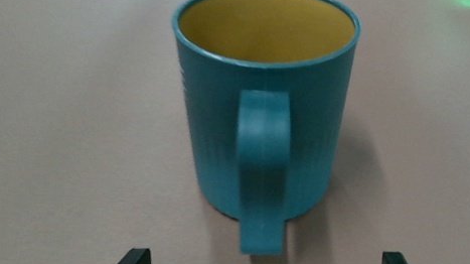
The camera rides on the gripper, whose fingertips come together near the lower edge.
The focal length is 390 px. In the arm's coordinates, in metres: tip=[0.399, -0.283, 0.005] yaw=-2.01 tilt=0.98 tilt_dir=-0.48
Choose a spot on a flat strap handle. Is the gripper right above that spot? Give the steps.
Flat strap handle: at (264, 166)
Where the gripper would land: (268, 257)
Gap right in the image ≈ -0.002 m
Gap up in the image ≈ 0.006 m
Image right, in the arm's axes = (cos(yaw), sin(yaw)) = (cos(-2.01), sin(-2.01)) = (-0.425, -0.905)
Image up, in the arm's axes = (-sin(yaw), cos(yaw)) = (0.905, -0.425)
Move = gap right × image right + gap up × image up = -0.002 × (-0.425, -0.905) + 0.006 × (0.905, -0.425) = (0.006, -0.001) m
New position = tip + move = (0.399, -0.283) + (0.006, -0.001) = (0.405, -0.284) m
Distance to move = √(0.006² + (-0.001)²) = 0.006 m
Lined up (within 0.02 m)? 0.006 < 0.02, so yes
